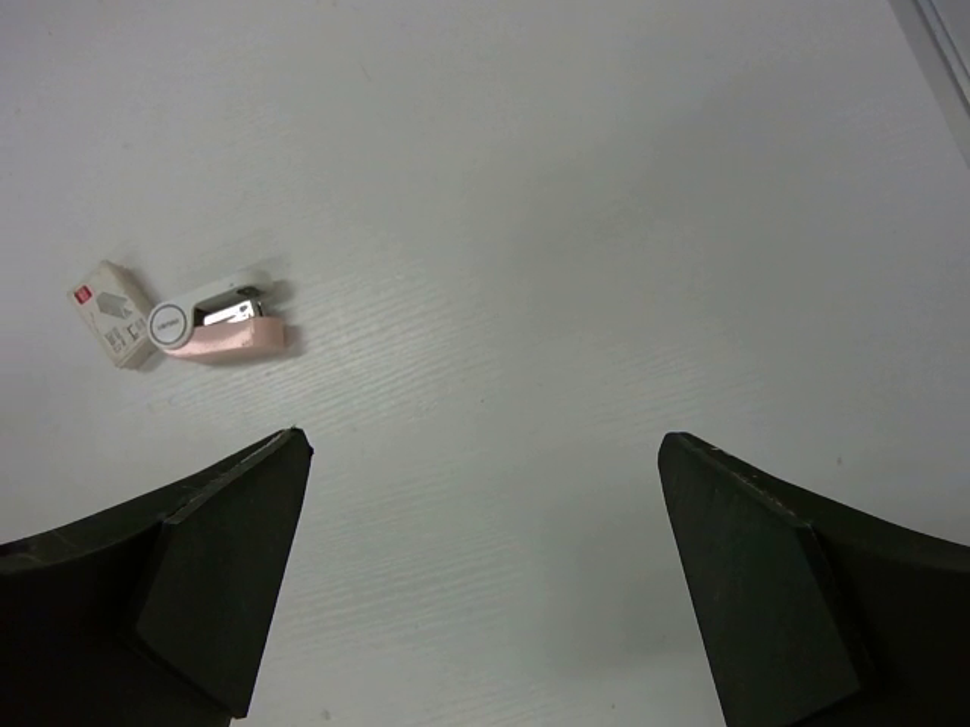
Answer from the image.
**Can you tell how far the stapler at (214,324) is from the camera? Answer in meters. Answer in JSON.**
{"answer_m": 0.302}

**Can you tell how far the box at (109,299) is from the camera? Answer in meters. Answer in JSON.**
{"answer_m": 0.323}

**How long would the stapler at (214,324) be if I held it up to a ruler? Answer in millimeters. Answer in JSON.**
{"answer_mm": 58}

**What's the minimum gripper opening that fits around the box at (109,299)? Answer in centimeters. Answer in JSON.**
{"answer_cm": 3.3}

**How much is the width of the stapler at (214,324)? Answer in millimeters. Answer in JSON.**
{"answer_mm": 39}

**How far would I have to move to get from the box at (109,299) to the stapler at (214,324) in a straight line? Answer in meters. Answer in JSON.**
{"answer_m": 0.072}

